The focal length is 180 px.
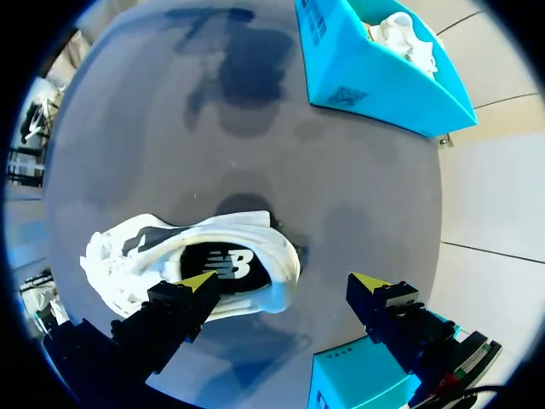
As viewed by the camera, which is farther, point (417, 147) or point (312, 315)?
point (417, 147)

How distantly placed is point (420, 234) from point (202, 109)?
17.01 inches

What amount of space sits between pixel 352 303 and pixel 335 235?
149 mm

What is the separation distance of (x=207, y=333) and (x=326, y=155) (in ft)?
1.025

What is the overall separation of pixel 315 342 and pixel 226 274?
8.34 inches

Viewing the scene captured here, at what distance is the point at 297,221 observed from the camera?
22.5 centimetres

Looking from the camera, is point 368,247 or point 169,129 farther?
point 368,247

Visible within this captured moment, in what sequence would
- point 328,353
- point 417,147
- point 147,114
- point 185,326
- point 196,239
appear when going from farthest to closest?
1. point 417,147
2. point 328,353
3. point 147,114
4. point 196,239
5. point 185,326

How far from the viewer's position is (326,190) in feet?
0.763

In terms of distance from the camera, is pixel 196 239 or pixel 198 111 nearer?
pixel 196 239

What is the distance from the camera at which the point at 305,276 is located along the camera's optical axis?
0.756 feet

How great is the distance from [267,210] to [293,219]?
34mm

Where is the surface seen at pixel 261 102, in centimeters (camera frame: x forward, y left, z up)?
(21.0, 3.0, 14.4)

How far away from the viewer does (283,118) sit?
0.712ft

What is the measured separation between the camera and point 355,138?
0.240 meters

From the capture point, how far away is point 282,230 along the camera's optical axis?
222 millimetres

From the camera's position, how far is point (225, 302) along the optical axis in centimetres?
12.8

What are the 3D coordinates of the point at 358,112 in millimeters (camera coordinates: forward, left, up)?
(230, -114, 150)

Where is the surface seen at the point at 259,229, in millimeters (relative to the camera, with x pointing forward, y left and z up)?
(148, 21, -17)

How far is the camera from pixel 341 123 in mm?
235

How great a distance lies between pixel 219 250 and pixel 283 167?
0.124 metres

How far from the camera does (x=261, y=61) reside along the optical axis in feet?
0.675

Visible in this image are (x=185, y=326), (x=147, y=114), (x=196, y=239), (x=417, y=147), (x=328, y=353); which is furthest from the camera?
(x=417, y=147)
